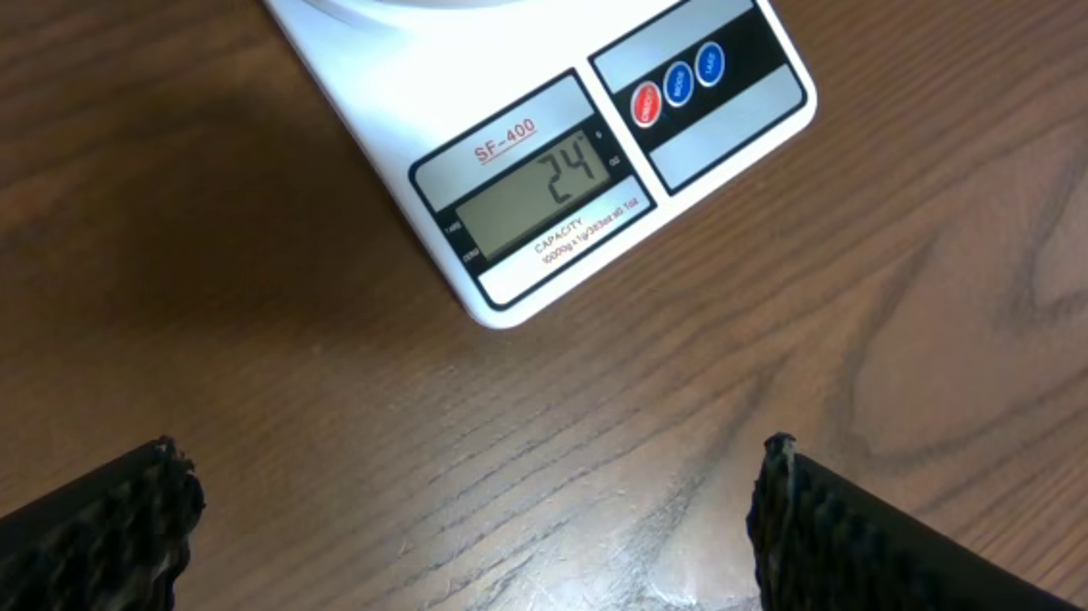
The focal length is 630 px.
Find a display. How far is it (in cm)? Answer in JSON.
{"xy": [541, 189], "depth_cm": 20.5}
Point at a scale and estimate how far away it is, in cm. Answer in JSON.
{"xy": [558, 112], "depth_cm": 20.7}
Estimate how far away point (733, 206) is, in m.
0.232
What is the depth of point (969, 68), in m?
0.253
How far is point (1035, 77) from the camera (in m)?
0.256
